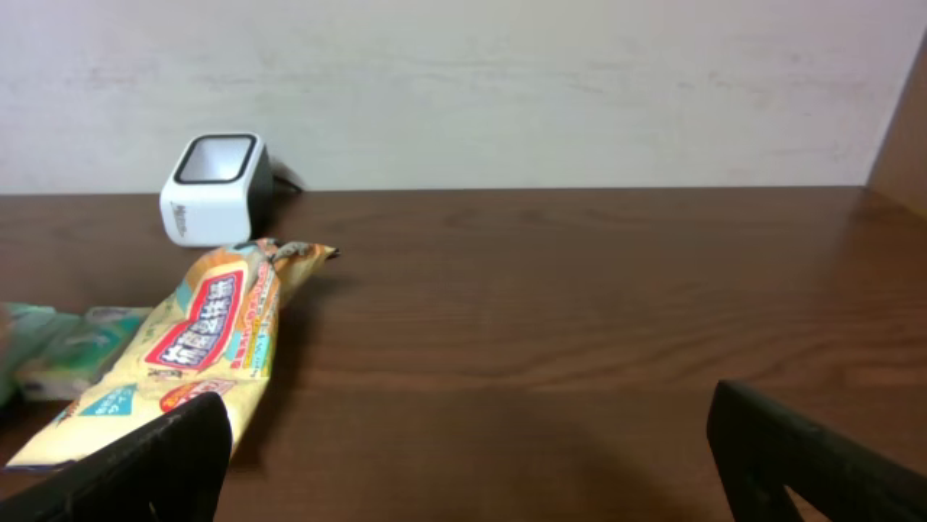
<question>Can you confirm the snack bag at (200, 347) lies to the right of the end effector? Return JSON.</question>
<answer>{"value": false}</answer>
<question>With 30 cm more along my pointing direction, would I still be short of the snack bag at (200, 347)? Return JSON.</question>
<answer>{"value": false}</answer>
